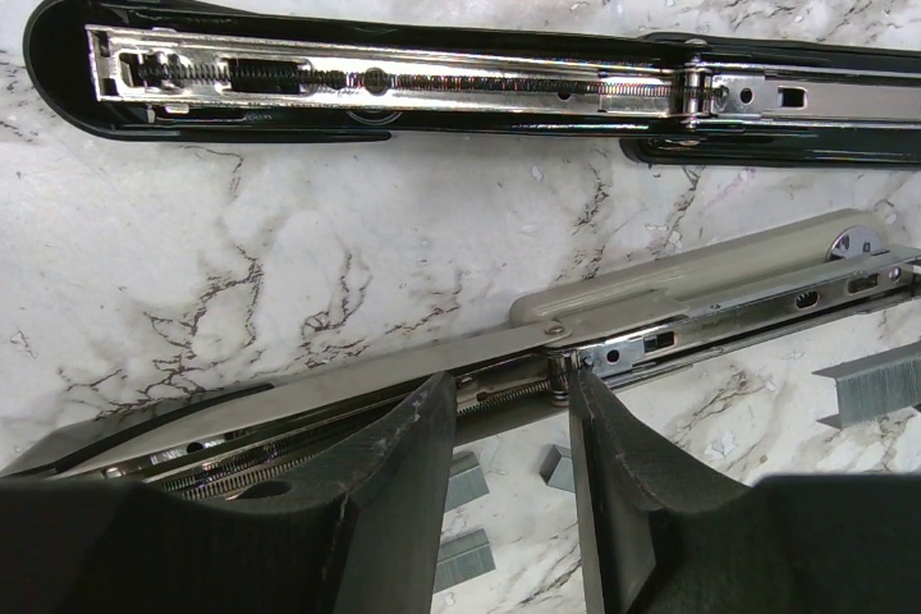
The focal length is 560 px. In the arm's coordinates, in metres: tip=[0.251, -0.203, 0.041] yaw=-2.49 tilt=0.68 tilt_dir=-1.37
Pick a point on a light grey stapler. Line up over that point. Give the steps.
Light grey stapler: pixel (684, 275)
Where the gripper would land: (507, 375)
Gap right in the picture ~ 0.066 m
Gap up in the picture ~ 0.022 m
Picture right, in the arm's axes = (cos(yaw), sin(yaw)) = (cos(-2.49), sin(-2.49)) = (-0.795, -0.606)
Picture up, in the arm's axes = (-sin(yaw), cos(yaw)) = (0.606, -0.795)
Move = gap right * picture right + gap up * picture up = 0.066 * (-0.795, -0.606) + 0.022 * (0.606, -0.795) = (-0.039, -0.057) m
Goal = tip + move = (0.251, -0.203) + (-0.039, -0.057) = (0.212, -0.260) m
Distance to move = sqrt((-0.039)**2 + (-0.057)**2) = 0.069 m
Lined up before moving (within 0.02 m)? 0.069 >= 0.02, so no
